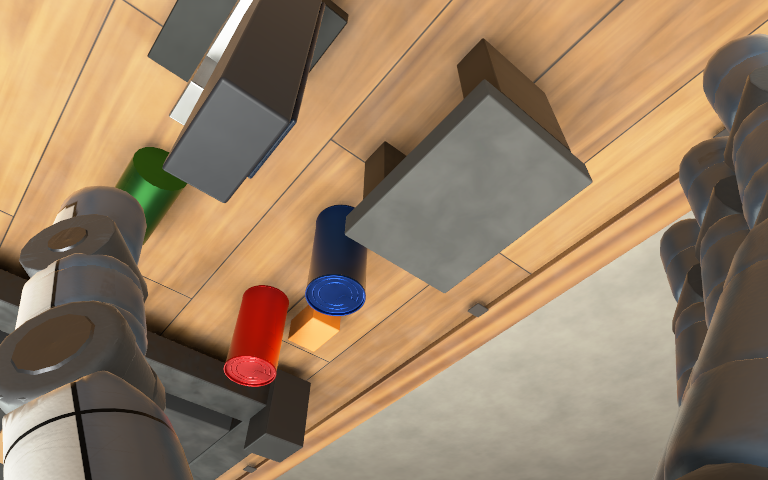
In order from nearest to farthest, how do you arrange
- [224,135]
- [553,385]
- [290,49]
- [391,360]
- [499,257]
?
[224,135] < [290,49] < [499,257] < [391,360] < [553,385]

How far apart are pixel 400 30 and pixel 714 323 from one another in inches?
21.59

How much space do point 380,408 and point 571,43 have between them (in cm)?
72.9

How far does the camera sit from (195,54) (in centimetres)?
55.8

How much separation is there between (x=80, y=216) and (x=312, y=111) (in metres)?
0.52

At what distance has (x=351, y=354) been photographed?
93.5cm

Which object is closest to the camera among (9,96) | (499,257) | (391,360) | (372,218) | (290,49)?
(290,49)

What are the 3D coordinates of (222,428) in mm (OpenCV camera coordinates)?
(-271, 316, 915)

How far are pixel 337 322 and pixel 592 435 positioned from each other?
2.29 m

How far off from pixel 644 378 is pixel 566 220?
76.15 inches

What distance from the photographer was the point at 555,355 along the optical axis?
223.4 centimetres

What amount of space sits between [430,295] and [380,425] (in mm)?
1964

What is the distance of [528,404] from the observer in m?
2.49

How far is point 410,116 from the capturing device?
62.7 centimetres

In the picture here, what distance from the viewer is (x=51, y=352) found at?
0.286ft

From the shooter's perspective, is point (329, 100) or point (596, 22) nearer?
point (596, 22)

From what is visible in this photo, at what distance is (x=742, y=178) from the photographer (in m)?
0.08

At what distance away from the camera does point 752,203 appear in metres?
0.08

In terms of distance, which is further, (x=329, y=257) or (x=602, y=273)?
(x=602, y=273)

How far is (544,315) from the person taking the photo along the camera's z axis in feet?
6.77

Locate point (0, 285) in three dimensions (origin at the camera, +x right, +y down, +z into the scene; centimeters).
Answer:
(-51.3, 6.1, 72.9)

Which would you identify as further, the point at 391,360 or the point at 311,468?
the point at 311,468

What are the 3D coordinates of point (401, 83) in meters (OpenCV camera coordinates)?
(0.019, -0.172, 0.600)
